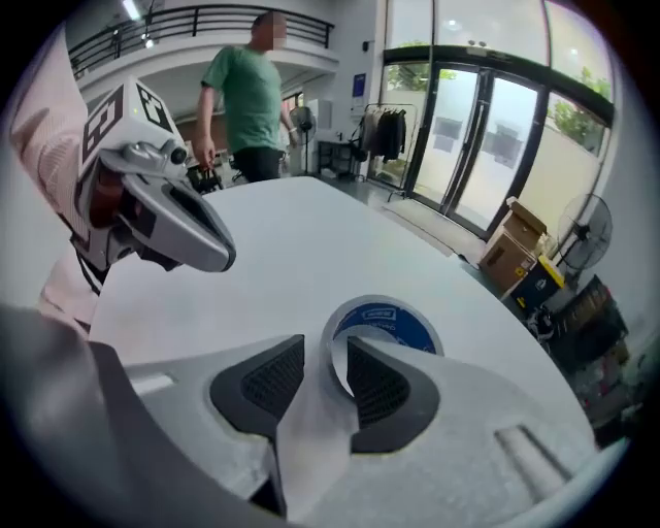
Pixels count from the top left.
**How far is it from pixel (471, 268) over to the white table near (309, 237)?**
1.906 m

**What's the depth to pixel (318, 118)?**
2.632 m

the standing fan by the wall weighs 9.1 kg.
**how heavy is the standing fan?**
the standing fan weighs 9.1 kg.

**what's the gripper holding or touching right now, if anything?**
it looks to have the edge of a round roll with a blue label between its jaws.

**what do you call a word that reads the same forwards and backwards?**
a palindrome

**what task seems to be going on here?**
it looks like someone is using grippers to pick up or move a round roll on a white table.

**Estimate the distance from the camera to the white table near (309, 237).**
0.295 m

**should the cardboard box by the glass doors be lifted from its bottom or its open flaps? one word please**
bottom

